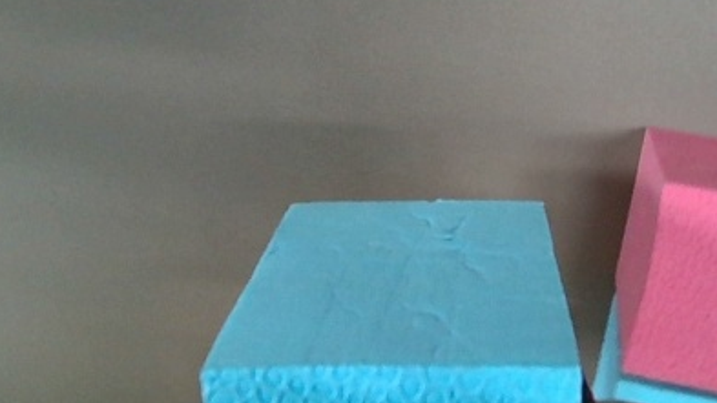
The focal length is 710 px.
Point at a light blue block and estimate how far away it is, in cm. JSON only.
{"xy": [393, 371], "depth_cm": 10.5}
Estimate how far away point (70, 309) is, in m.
0.318
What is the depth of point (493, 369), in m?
0.106
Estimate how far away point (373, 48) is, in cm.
26.1
